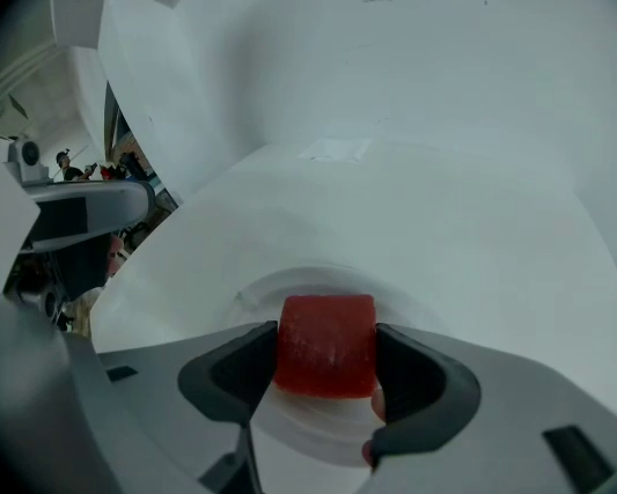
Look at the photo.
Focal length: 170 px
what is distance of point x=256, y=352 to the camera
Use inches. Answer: About 3.0 inches.
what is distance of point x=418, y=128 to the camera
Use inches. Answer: About 9.7 inches.
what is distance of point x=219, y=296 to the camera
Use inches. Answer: About 7.2 inches.
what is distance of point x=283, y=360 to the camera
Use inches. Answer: About 3.5 inches.
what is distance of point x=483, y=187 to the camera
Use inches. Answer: About 6.7 inches.
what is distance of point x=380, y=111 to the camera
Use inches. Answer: About 10.3 inches.
